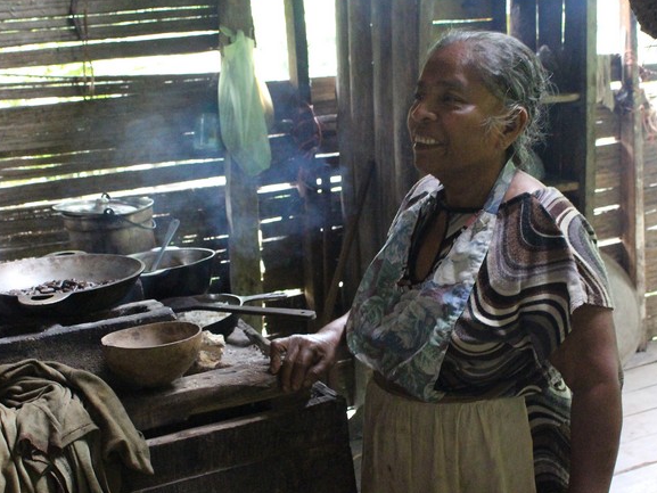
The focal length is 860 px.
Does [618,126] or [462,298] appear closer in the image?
[462,298]

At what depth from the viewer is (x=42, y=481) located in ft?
5.97

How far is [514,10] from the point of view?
457 cm

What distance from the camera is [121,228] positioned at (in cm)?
361

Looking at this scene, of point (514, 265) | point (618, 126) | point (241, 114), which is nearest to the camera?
point (514, 265)

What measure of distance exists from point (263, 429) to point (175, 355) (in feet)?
0.98

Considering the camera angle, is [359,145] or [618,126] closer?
[359,145]

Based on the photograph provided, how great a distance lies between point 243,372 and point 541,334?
0.82 m

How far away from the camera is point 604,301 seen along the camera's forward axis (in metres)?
1.77

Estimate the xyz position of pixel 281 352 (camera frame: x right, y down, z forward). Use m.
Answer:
(-0.12, 0.28, 2.26)

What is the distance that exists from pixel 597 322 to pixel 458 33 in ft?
2.38

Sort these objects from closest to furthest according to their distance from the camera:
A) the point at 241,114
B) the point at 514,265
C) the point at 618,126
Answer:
the point at 514,265 → the point at 241,114 → the point at 618,126

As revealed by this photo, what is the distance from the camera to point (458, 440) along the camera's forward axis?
1.92 meters

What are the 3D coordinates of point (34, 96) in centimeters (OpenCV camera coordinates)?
(-143, -73, 421)

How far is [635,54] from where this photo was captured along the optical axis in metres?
5.34

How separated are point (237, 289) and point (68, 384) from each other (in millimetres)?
2646

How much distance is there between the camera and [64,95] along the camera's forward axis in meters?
4.26

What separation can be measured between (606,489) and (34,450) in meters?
1.22

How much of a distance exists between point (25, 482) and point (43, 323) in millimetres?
588

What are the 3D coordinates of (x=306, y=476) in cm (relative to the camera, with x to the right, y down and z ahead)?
(-6, 60, 223)

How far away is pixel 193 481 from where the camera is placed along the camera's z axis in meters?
2.09

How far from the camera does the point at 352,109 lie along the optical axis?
14.9 feet

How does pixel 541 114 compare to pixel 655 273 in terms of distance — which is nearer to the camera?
pixel 541 114
